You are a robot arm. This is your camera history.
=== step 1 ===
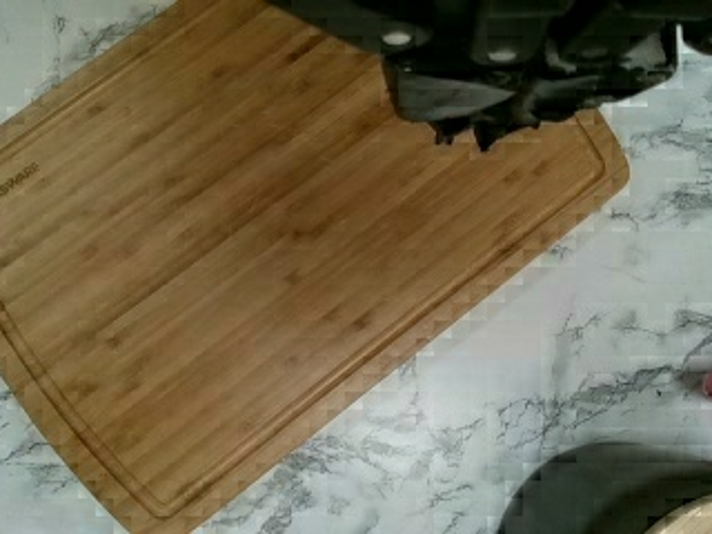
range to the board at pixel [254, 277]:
0.449 meters
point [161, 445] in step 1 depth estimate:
0.433 meters
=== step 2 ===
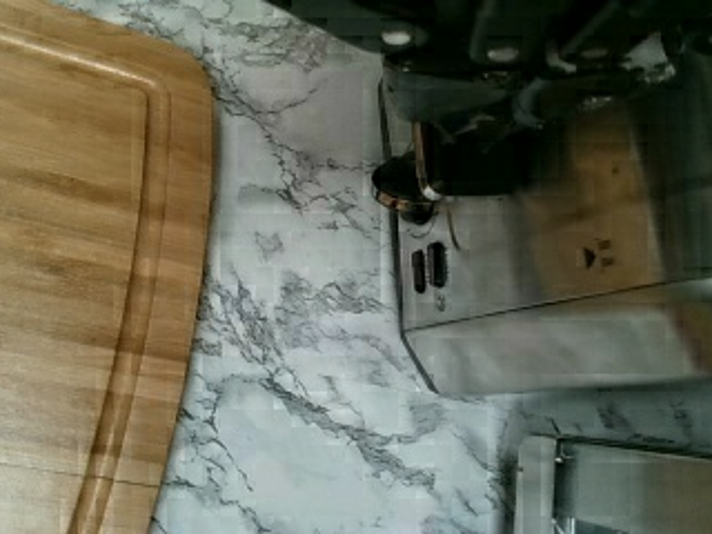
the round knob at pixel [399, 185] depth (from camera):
0.248 meters
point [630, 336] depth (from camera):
0.168 meters
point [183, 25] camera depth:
0.295 meters
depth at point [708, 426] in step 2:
0.347 meters
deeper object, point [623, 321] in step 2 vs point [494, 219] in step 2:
point [494, 219] in step 2
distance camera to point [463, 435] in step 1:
0.450 meters
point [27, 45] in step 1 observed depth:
0.486 meters
